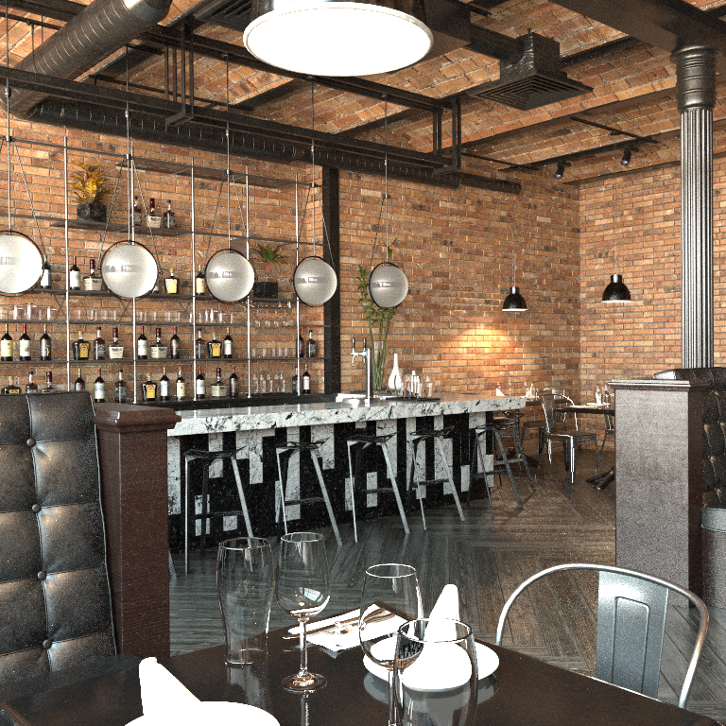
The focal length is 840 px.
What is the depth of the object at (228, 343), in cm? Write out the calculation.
Edges: (228, 330), (228, 358)
Physical size ≈ 26.9 cm
Apparent size = 358 − 330 = 28 px
Depth = focal length × physical size / apparent size = 840 × 26.9 / 28 = 807.0 cm
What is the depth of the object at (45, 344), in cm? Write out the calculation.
Edges: (45, 324), (46, 360)
Physical size ≈ 29.6 cm
Apparent size = √((46 − 45)² + (360 − 324)²) = 36 px
Depth = focal length × physical size / apparent size = 840 × 29.6 / 36 = 690.7 cm
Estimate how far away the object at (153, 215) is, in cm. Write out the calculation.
Edges: (153, 198), (153, 228)
Physical size ≈ 26.8 cm
Apparent size = 228 − 198 = 30 px
Depth = focal length × physical size / apparent size = 840 × 26.8 / 30 = 750.4 cm
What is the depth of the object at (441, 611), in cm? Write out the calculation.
Edges: (363, 658), (498, 658)
Physical size ≈ 23.3 cm
Apparent size = 498 − 363 = 135 px
Depth = focal length × physical size / apparent size = 840 × 23.3 / 135 = 145.0 cm
